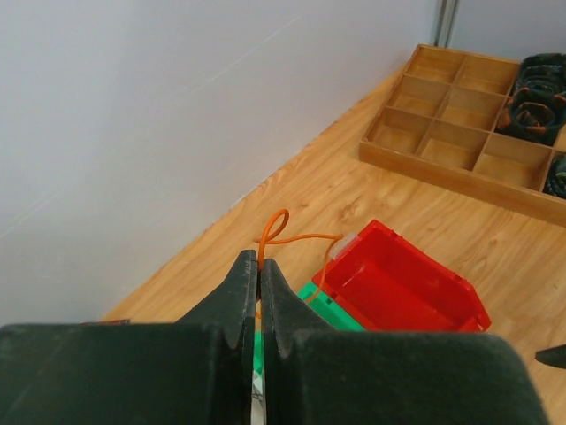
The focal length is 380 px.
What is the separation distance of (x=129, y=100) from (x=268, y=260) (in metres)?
0.341

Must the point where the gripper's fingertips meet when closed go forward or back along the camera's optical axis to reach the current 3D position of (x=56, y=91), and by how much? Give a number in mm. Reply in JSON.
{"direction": "forward", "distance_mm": 196}

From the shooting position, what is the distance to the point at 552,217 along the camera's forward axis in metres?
0.543

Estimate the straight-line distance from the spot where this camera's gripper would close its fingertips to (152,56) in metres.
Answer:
0.332

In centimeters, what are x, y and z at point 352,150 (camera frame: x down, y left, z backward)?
(-10.7, -12.0, -67.5)

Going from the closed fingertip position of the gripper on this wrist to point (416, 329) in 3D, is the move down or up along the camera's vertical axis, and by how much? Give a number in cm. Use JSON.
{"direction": "down", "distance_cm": 13.2}

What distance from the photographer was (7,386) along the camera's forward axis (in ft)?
0.097

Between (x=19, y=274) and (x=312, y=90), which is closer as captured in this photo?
(x=19, y=274)

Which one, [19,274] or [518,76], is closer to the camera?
[19,274]

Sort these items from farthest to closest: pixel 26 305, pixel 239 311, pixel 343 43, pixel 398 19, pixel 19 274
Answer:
1. pixel 398 19
2. pixel 343 43
3. pixel 26 305
4. pixel 19 274
5. pixel 239 311

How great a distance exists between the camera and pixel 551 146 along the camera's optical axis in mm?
571

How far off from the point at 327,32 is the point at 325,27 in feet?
0.034

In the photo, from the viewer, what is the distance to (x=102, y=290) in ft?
1.771

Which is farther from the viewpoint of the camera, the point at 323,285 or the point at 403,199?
the point at 403,199

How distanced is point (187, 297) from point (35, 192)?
265mm

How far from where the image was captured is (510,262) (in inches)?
20.95

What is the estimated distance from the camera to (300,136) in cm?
66.9

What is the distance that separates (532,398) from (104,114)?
43.2 centimetres

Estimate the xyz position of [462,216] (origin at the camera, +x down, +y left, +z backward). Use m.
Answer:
(0.006, -0.265, -0.578)

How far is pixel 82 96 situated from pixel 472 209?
0.538m

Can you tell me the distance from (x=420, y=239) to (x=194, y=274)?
34.5 centimetres

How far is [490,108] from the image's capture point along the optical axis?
0.639 metres

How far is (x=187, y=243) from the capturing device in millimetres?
618

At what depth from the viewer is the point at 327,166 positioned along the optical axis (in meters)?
0.665

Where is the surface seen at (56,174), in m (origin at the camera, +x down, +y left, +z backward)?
(-0.040, 0.242, -0.392)

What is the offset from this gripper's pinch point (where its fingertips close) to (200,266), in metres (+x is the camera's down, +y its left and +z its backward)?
(0.066, 0.122, -0.447)

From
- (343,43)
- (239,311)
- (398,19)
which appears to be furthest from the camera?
(398,19)
